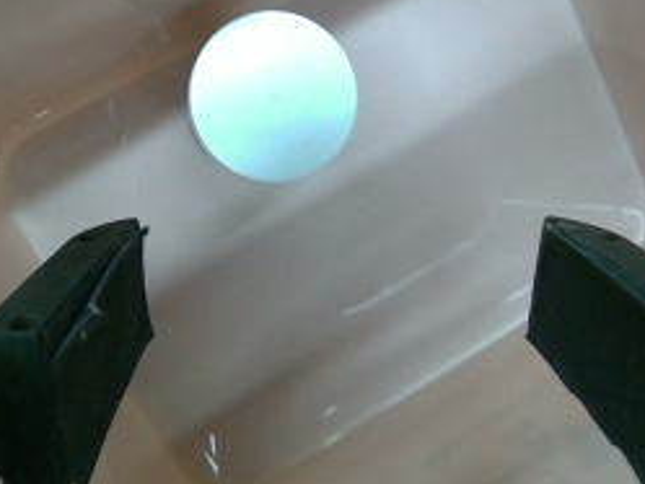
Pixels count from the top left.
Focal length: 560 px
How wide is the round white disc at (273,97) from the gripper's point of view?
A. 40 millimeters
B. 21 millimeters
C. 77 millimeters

A

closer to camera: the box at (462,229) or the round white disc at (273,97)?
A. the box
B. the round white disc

B

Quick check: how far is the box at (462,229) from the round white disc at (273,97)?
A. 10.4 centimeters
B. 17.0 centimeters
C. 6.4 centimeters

A

